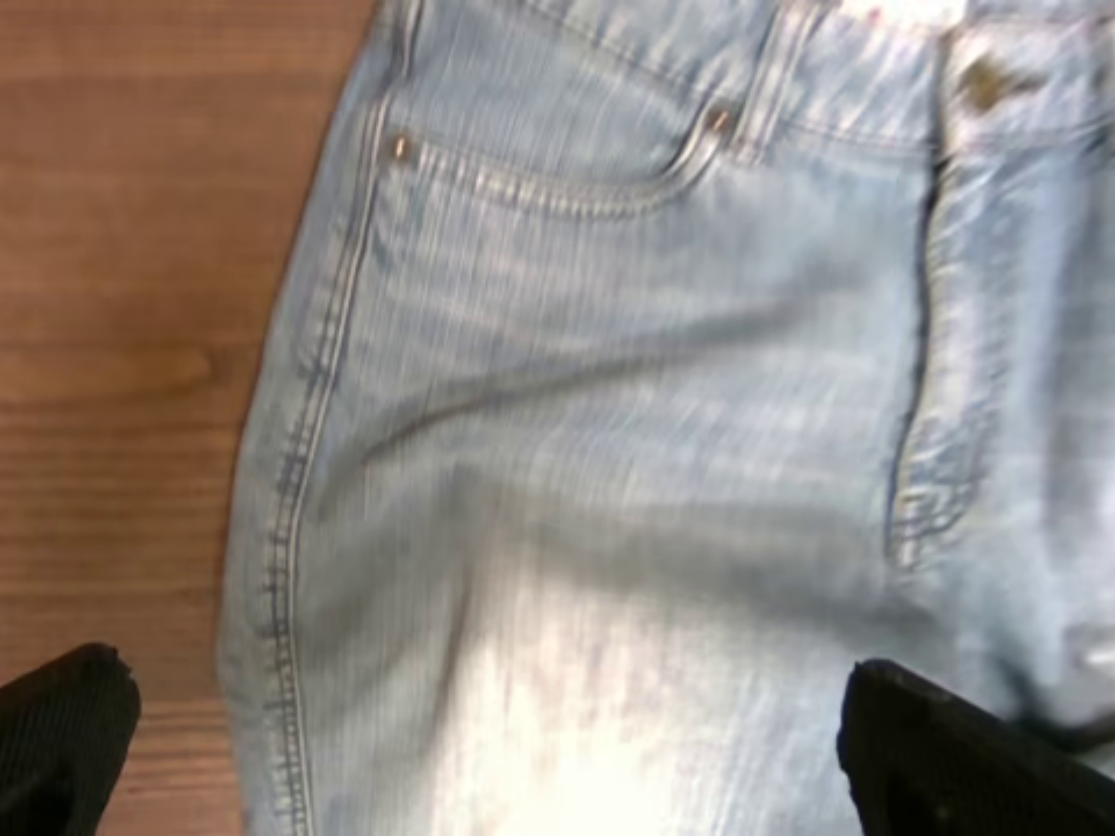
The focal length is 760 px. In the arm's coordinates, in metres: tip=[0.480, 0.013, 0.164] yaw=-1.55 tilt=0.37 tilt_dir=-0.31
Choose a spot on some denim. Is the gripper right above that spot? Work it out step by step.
Denim: pixel (742, 402)
Where the gripper would land: (425, 466)
Error right in the picture: about 0.115 m
Error up in the picture: about 0.022 m
Picture right, in the arm's axes = (cos(yaw), sin(yaw)) = (cos(-1.55), sin(-1.55)) = (0.021, -1.000)
Picture up, in the arm's axes = (-sin(yaw), cos(yaw)) = (1.000, 0.021)
Move = error right * picture right + error up * picture up = 0.115 * (0.021, -1.000) + 0.022 * (1.000, 0.021) = (0.024, -0.115) m
Goal = tip + move = (0.480, 0.013) + (0.024, -0.115) = (0.504, -0.102) m
Distance to move = sqrt(0.024^2 + (-0.115)^2) = 0.117 m
Lined up (within 0.02 m)? 0.117 >= 0.02, so no
